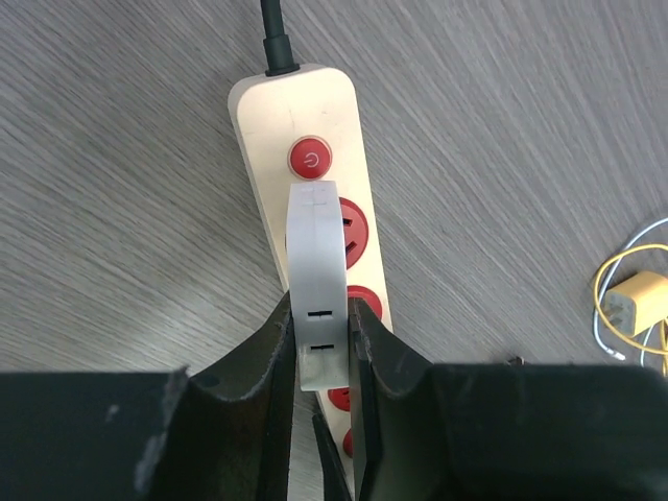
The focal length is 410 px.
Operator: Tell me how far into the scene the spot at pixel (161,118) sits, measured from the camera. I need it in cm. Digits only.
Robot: 17.8
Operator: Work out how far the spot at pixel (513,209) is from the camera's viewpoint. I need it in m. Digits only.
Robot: 0.274
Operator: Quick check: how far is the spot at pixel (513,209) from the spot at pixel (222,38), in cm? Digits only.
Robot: 20.5
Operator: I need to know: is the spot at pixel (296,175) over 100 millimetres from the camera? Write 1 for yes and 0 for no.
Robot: 1
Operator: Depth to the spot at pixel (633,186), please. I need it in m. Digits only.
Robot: 0.317
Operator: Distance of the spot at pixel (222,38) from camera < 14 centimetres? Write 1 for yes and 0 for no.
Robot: 0
